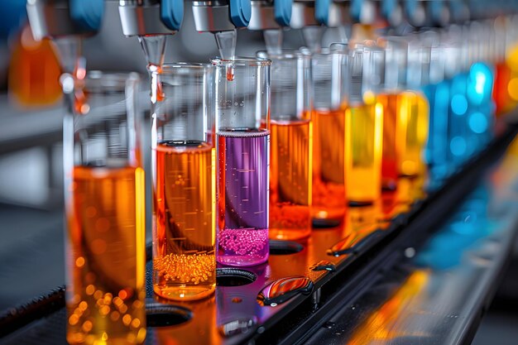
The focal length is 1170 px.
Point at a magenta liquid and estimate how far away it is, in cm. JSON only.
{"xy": [243, 197], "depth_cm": 40.0}
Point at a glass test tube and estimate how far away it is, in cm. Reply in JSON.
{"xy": [183, 182], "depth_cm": 36.5}
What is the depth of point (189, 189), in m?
0.366
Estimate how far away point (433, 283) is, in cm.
43.8
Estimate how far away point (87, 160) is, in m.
0.325
